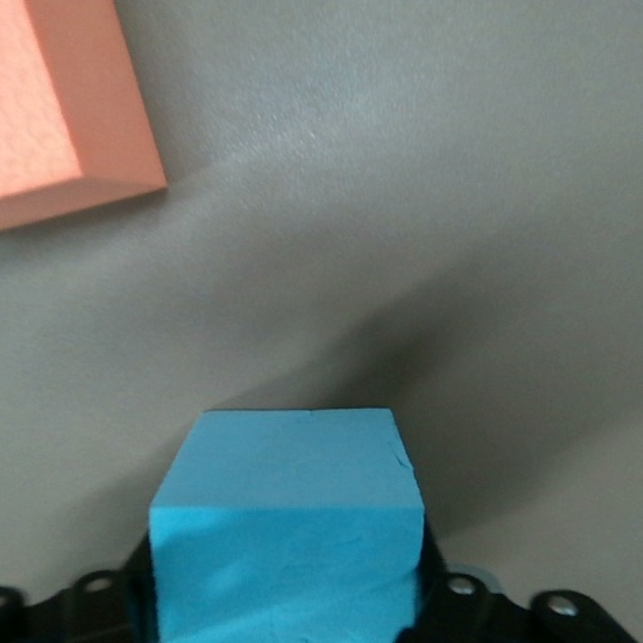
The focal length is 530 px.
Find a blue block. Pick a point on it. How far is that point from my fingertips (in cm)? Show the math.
Where the fingertips would meet: pixel (294, 532), depth ≈ 16.4 cm
Blue block: pixel (288, 511), depth ≈ 11.6 cm
Ahead = object depth − fingertip depth = 11.6 − 16.4 = -4.8 cm
Right of the fingertips ≈ 0.2 cm
Down from the fingertips ≈ -2.3 cm
Distance = √(ahead² + right² + down²) = √((-4.8)² + 0.2² + (-2.3)²) = 5.3 cm
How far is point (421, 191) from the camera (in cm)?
15.8
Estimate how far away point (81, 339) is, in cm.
16.5
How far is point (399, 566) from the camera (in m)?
0.119
